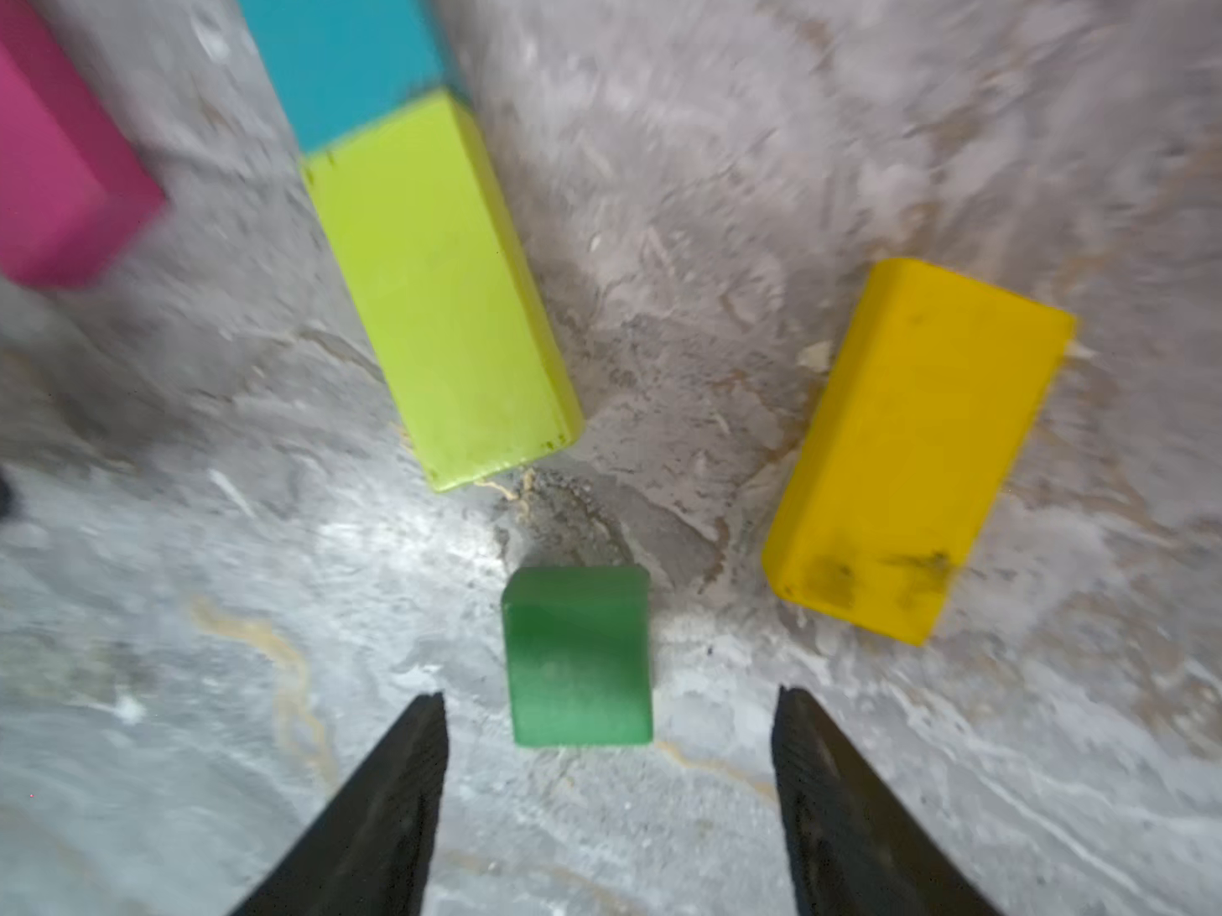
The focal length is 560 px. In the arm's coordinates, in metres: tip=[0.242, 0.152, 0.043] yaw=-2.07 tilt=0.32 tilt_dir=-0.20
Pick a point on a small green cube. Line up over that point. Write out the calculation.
Small green cube: pixel (579, 658)
Spot straight below the gripper: (627, 675)
Gap right in the picture ~ -0.009 m
Gap up in the picture ~ 0.003 m
Picture right, in the arm's axes = (cos(yaw), sin(yaw)) = (cos(-2.07), sin(-2.07)) = (-0.479, -0.878)
Picture up, in the arm's axes = (-sin(yaw), cos(yaw)) = (0.878, -0.479)
Move = gap right * picture right + gap up * picture up = -0.009 * (-0.479, -0.878) + 0.003 * (0.878, -0.479) = (0.007, 0.006) m
Target = tip + move = (0.242, 0.152) + (0.007, 0.006) = (0.249, 0.158) m
Length of the move = sqrt(0.007**2 + 0.006**2) = 0.009 m
Lined up to begin with (within 0.02 m)? 0.009 < 0.02, so yes
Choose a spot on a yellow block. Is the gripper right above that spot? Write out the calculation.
Yellow block: pixel (917, 444)
Spot straight below the gripper: (627, 675)
Gap right in the picture ~ 0.051 m
Gap up in the picture ~ 0.044 m
Picture right, in the arm's axes = (cos(yaw), sin(yaw)) = (cos(-2.07), sin(-2.07)) = (-0.479, -0.878)
Picture up, in the arm's axes = (-sin(yaw), cos(yaw)) = (0.878, -0.479)
Move = gap right * picture right + gap up * picture up = 0.051 * (-0.479, -0.878) + 0.044 * (0.878, -0.479) = (0.014, -0.066) m
Target = tip + move = (0.242, 0.152) + (0.014, -0.066) = (0.256, 0.086) m
Length of the move = sqrt(0.014**2 + (-0.066)**2) = 0.067 m
Lined up (within 0.02 m)? 0.067 >= 0.02, so no
